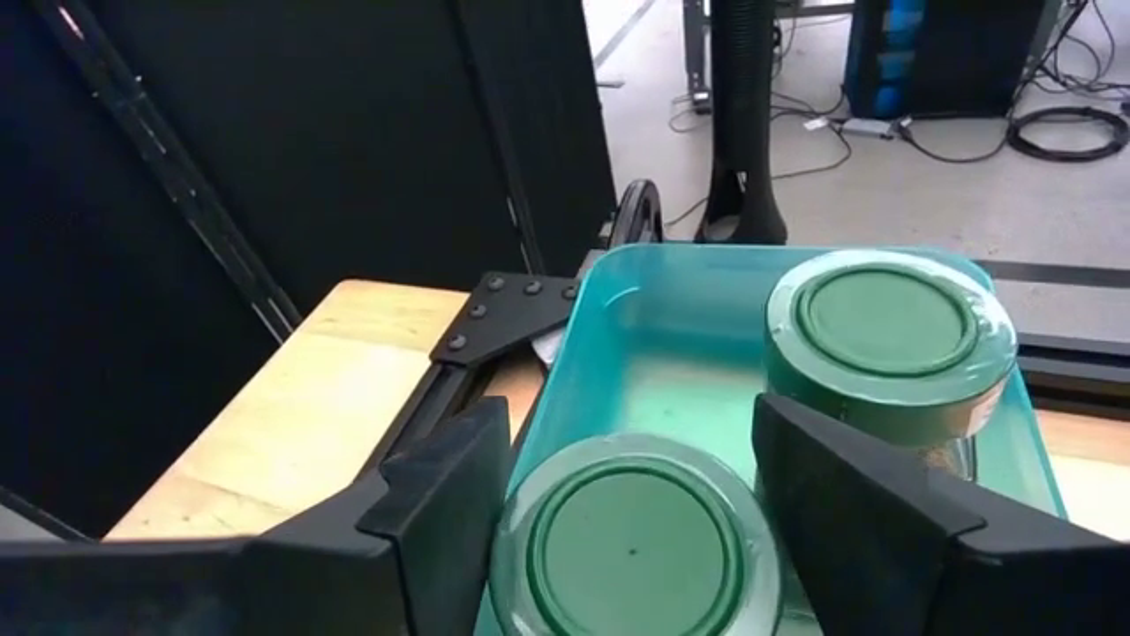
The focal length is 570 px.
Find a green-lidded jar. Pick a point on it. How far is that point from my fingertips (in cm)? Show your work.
Where the fingertips would meet: at (622, 423), depth ≈ 11.0 cm
Green-lidded jar: at (632, 553), depth ≈ 8.1 cm
Ahead = object depth − fingertip depth = 8.1 − 11.0 = -2.9 cm
Right of the fingertips ≈ -0.1 cm
Down from the fingertips ≈ 1.4 cm
Total distance = √(ahead² + right² + down²) = √((-2.9)² + (-0.1)² + 1.4²) = 3.2 cm
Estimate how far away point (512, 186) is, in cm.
123.8
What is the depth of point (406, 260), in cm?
104.6
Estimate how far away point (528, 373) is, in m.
0.263
